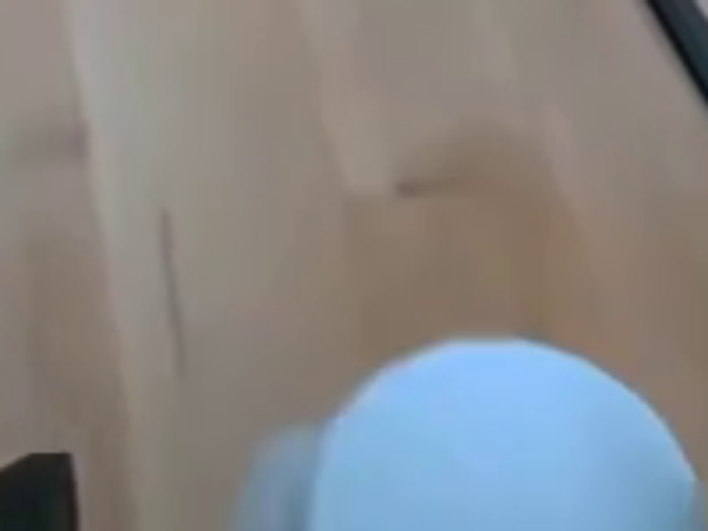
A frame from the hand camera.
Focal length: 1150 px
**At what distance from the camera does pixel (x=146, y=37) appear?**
23.7 cm

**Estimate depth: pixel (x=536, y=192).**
23.1 cm

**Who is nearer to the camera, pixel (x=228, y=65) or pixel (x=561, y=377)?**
Pixel (x=561, y=377)

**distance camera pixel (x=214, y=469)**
19.2 cm

